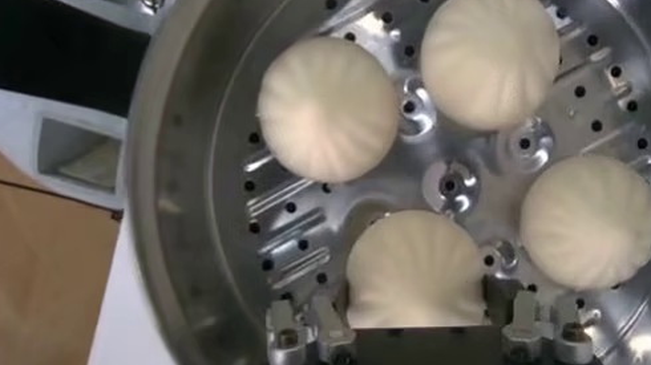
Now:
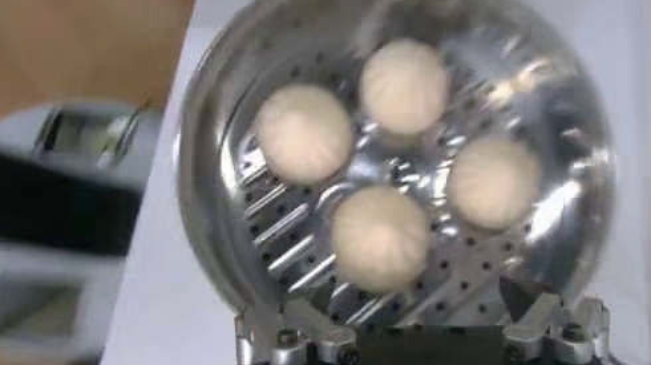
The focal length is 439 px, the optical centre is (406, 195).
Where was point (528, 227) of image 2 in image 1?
[615, 289]
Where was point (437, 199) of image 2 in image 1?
[501, 228]
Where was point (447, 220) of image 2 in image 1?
[507, 258]
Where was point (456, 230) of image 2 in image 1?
[519, 272]
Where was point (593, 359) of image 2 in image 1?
on the gripper
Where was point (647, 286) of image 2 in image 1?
out of view
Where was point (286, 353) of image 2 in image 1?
on the gripper
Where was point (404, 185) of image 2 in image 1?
[460, 201]
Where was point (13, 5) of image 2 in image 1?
out of view
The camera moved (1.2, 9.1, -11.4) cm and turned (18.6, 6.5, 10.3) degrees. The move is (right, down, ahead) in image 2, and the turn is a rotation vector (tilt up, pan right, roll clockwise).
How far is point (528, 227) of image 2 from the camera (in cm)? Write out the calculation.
Same point in image 1: (615, 289)
Lens distortion: small
With the camera's turn undone = (615, 289) rotated by (-18.6, -6.5, -10.3) degrees = (604, 405)
Shift in y = 405 - 227 = 178 px
Pixels from centre = 405 - 195 = 210 px
Depth = (focal length * move down - pixels from centre * move ahead) / shift = (439 * 9.1 - 210 * (-11.4)) / 178 = (3994.9 - (-2394)) / 178 = 6388.9 / 178 = 35.9 cm
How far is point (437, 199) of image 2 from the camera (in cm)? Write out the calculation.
Same point in image 1: (501, 228)
Lens distortion: small
With the camera's turn undone = (501, 228) rotated by (-18.6, -6.5, -10.3) degrees = (473, 363)
Shift in y = 363 - 199 = 164 px
Pixels from centre = 363 - 195 = 168 px
Depth = (focal length * move down - pixels from centre * move ahead) / shift = (439 * 9.1 - 168 * (-11.4)) / 164 = (3994.9 - (-1915.2)) / 164 = 5910.1 / 164 = 36.0 cm
